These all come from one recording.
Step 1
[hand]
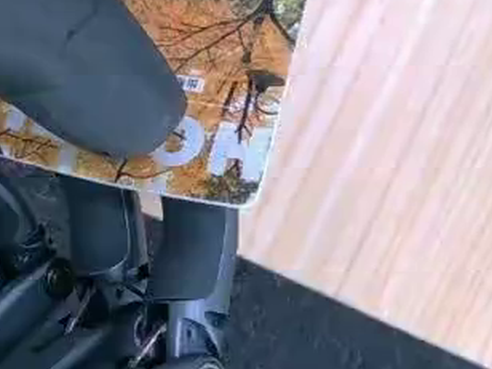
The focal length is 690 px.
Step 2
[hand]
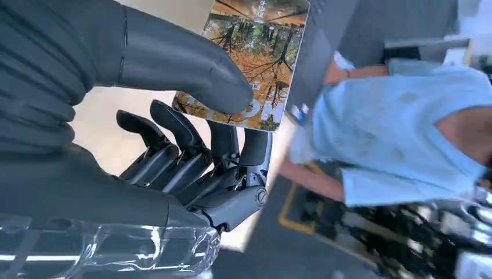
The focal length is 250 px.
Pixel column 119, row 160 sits 29.5 cm from the camera.
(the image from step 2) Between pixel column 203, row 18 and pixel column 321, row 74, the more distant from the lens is pixel column 321, row 74.
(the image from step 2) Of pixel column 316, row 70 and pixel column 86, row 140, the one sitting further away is pixel column 316, row 70.
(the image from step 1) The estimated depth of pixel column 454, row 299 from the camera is 20.4 cm.
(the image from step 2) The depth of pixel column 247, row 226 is 46.4 cm.
